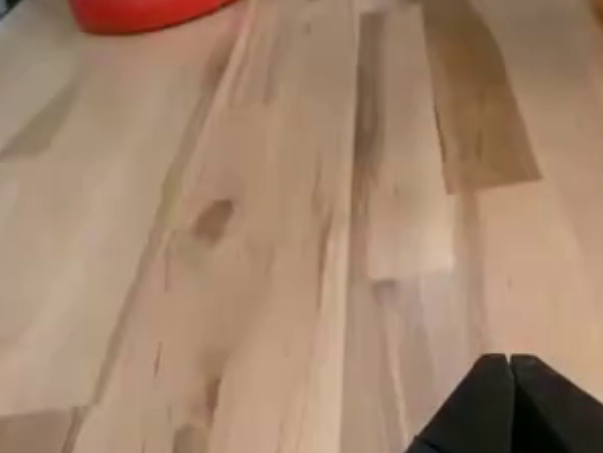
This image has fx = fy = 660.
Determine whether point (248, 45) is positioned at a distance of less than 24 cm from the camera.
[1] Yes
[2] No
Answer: [2]
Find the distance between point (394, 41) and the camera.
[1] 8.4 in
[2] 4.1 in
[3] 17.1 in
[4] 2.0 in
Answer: [3]
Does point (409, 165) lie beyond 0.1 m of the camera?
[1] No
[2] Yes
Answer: [2]
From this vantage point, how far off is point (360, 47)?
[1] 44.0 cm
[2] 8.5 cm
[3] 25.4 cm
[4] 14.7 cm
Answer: [1]
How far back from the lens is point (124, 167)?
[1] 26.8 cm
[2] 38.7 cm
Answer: [2]
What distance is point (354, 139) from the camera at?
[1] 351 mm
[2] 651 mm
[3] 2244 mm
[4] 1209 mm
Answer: [1]
